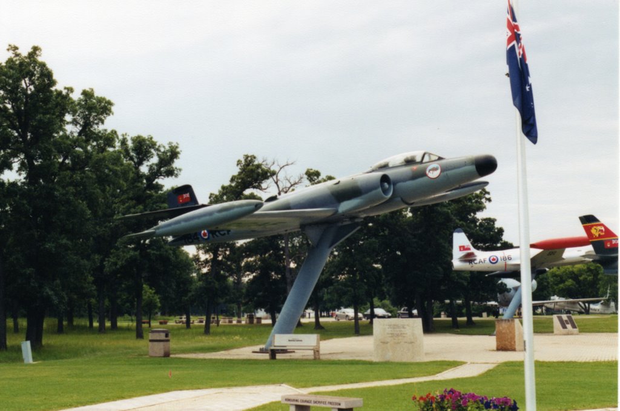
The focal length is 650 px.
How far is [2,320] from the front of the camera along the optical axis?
108 feet

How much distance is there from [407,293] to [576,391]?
37.8 meters

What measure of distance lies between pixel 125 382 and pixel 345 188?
11128 mm

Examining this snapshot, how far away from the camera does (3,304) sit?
3234cm

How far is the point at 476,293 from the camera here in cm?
5469

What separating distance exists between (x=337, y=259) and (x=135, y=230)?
15.9 m

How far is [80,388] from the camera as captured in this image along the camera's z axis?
15289 millimetres

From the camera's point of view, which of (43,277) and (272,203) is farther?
(43,277)

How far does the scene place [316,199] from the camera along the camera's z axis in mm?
24984

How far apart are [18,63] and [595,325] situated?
40.8 meters

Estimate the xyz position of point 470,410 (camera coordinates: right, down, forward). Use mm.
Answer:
(1928, 2468, 7828)

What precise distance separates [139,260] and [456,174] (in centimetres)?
2877

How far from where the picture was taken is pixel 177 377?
17.7m

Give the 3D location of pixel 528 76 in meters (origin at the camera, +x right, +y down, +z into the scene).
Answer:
(3.24, -1.90, 9.62)

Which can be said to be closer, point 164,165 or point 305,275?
point 305,275

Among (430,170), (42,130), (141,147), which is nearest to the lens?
(430,170)

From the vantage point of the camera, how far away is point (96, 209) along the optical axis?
36344 millimetres

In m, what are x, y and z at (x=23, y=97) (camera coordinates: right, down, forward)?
(-14.66, -5.51, 33.31)

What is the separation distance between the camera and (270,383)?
1591 cm

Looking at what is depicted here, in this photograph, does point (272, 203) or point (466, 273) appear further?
point (466, 273)

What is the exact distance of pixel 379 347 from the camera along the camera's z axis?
72.8 feet

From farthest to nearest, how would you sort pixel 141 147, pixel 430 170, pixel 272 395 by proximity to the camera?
1. pixel 141 147
2. pixel 430 170
3. pixel 272 395

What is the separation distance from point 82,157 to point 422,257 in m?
25.3
